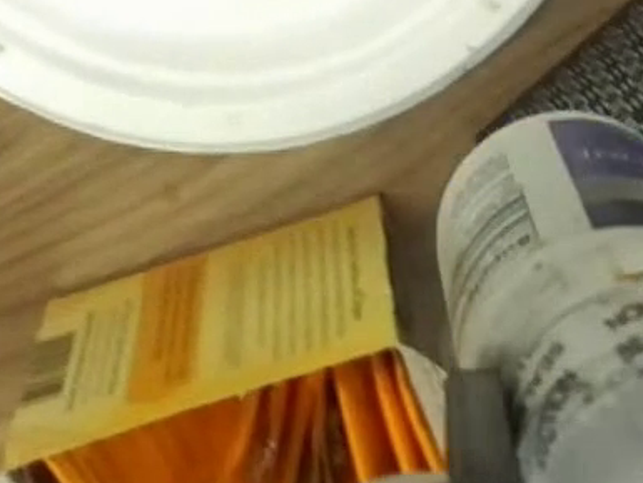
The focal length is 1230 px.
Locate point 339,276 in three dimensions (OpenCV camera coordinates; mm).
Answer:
(6, 10, 343)

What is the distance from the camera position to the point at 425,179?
1.230 ft

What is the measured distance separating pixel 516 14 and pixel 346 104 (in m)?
0.053

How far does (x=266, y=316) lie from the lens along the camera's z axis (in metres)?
0.339

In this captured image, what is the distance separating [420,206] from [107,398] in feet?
0.367

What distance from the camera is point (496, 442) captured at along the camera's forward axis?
0.142 meters

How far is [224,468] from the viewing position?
366 millimetres

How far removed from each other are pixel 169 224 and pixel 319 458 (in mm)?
90

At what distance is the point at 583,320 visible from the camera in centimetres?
15.7

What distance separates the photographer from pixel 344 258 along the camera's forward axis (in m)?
0.350

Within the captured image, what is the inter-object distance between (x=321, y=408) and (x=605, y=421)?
0.195 metres

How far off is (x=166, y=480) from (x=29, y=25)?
13.8cm

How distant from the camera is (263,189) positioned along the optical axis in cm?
37.8

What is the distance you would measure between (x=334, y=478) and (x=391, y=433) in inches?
1.03

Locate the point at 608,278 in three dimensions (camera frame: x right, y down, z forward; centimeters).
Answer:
(3.9, 0.5, 16.2)

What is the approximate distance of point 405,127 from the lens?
36.7 cm

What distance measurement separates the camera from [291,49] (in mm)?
345

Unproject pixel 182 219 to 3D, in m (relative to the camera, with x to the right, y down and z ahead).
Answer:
(-0.042, -0.006, 0.382)
